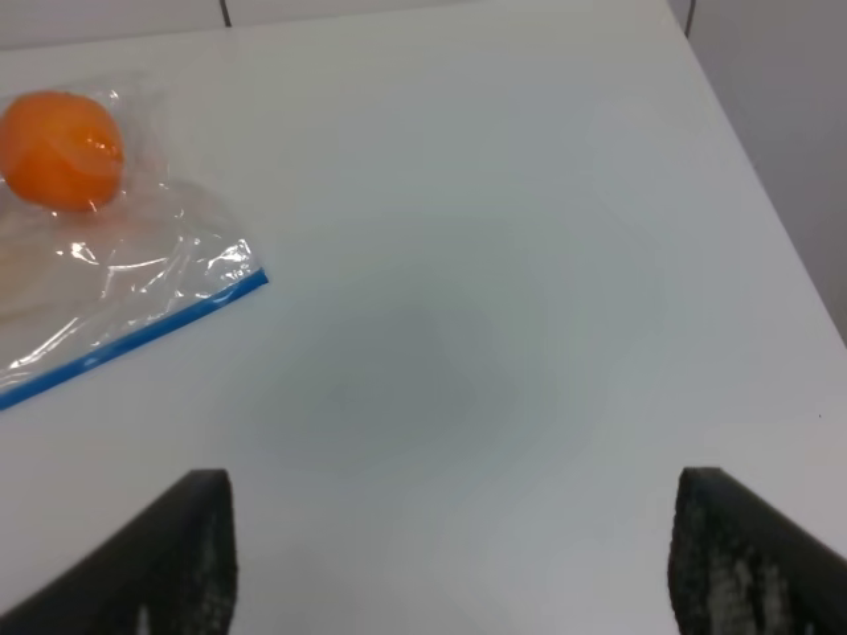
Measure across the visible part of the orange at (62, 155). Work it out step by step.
True size: about 7.2 cm
Opposite edges: (62, 93), (62, 211)
Size in pixels = 211 - 93 = 118 px
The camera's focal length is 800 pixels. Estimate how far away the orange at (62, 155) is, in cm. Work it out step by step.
Depth = focal length * true size / size in pixels = 800 * 7.2 / 118 = 48.8 cm
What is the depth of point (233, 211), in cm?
53.4
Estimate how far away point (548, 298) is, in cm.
48.3
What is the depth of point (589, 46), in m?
0.639
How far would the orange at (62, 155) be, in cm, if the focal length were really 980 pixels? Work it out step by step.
Depth = focal length * true size / size in pixels = 980 * 7.2 / 118 = 59.8 cm
